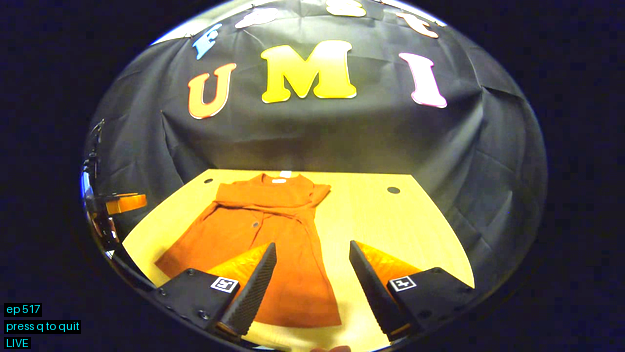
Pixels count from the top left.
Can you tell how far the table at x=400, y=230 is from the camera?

~35.6 centimeters

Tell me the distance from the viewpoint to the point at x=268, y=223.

~40.6 centimeters

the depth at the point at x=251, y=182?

~64.0 centimeters

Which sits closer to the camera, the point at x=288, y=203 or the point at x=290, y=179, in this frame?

the point at x=288, y=203

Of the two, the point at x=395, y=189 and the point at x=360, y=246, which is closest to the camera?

the point at x=360, y=246

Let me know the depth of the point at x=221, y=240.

~32.9 centimeters

